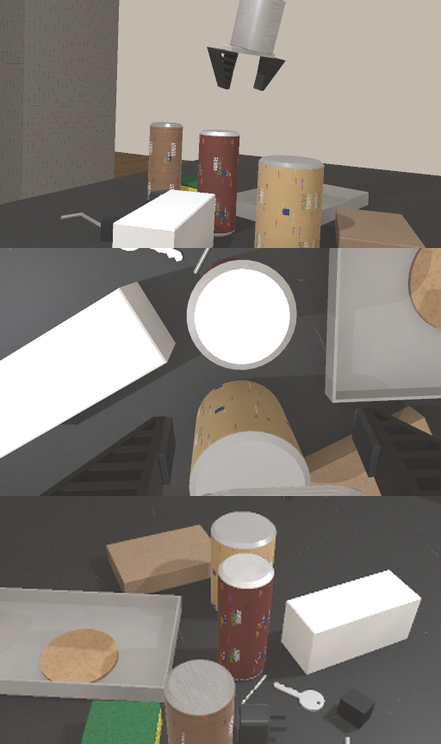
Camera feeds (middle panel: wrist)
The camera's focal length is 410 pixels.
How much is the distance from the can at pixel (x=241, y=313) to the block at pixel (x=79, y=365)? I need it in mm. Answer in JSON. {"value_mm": 131}
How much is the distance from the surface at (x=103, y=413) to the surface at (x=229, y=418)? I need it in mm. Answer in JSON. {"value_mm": 135}
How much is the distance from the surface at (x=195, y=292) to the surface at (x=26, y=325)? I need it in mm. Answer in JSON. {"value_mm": 197}
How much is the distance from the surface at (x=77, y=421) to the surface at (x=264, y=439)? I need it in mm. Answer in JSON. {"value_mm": 185}
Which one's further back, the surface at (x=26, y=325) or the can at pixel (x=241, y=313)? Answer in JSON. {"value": "surface at (x=26, y=325)"}
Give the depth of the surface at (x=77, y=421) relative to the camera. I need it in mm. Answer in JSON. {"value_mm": 351}
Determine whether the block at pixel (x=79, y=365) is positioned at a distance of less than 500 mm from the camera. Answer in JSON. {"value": true}
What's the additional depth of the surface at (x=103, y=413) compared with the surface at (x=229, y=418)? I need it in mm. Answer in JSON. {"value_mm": 84}
